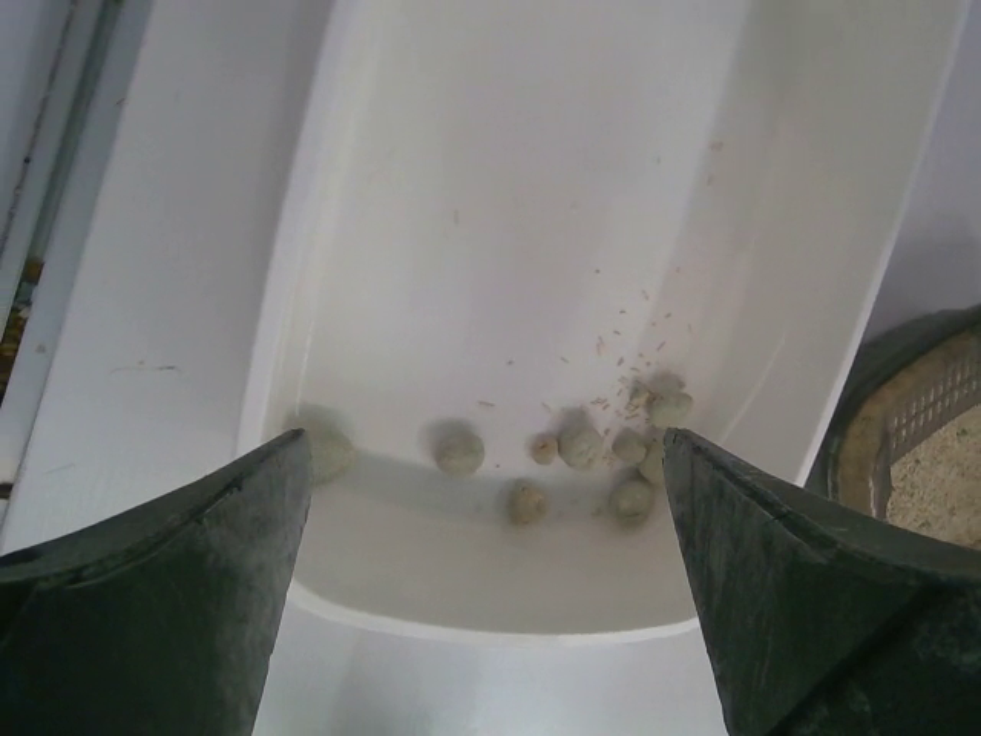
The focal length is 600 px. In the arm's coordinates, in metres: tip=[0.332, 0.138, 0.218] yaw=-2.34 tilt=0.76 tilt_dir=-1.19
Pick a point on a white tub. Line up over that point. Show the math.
White tub: at (532, 180)
Going straight down, the gripper lands at: (359, 336)
Error right in the picture ≈ 0.106 m
Error up in the picture ≈ 0.087 m
Picture right, in the arm's axes = (cos(yaw), sin(yaw)) = (cos(-2.34), sin(-2.34)) = (-0.696, -0.718)
Picture up, in the arm's axes = (-sin(yaw), cos(yaw)) = (0.718, -0.696)
Move = error right × picture right + error up × picture up = 0.106 × (-0.696, -0.718) + 0.087 × (0.718, -0.696) = (-0.011, -0.137) m
Goal = tip + move = (0.332, 0.138) + (-0.011, -0.137) = (0.321, 0.001) m
Distance to move = √((-0.011)² + (-0.137)²) = 0.137 m
Lined up already (within 0.02 m)? 0.137 ≥ 0.02, so no
